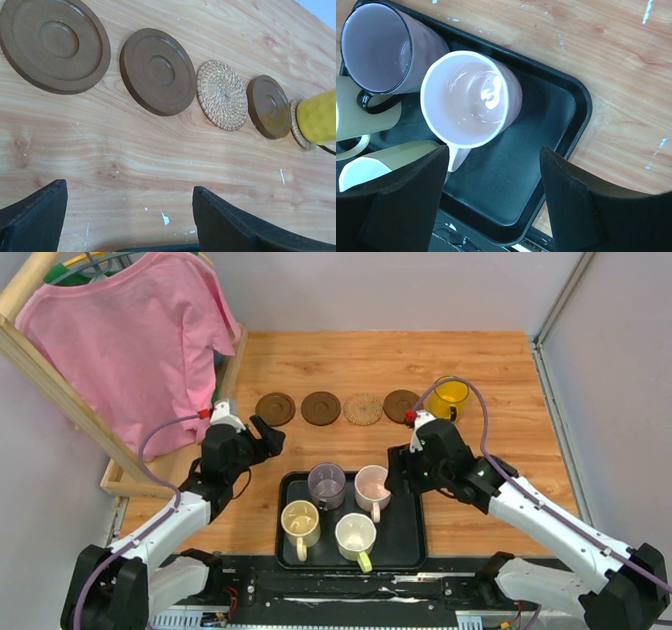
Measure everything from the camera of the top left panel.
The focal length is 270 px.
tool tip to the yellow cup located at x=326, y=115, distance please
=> My estimate: 43.4cm.
